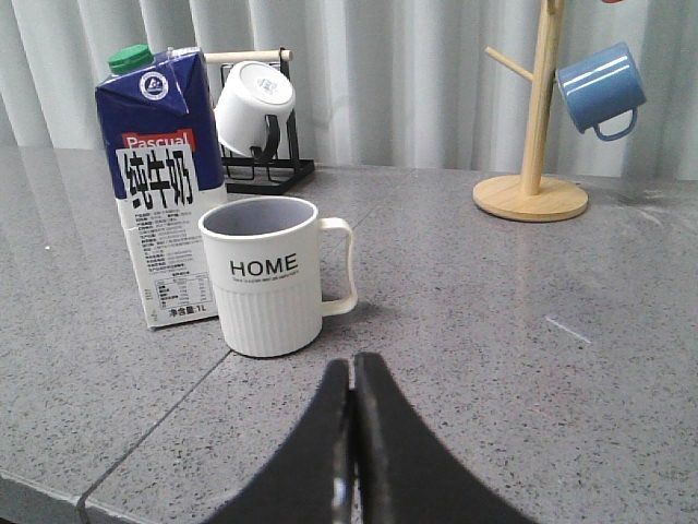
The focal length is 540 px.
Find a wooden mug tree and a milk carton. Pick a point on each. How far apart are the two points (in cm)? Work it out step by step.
Wooden mug tree: pixel (527, 197), depth ≈ 62.8 cm
Milk carton: pixel (154, 104), depth ≈ 36.9 cm
Offset across the image ≈ 34.4 cm
Depth offset = 62.8 − 36.9 = 25.9 cm
Distance = √(offset across the image² + depth offset²) = √(34.4² + 25.9²) = 43.1 cm
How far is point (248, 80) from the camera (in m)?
0.652
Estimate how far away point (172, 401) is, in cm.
35.5
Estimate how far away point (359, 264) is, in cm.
52.1
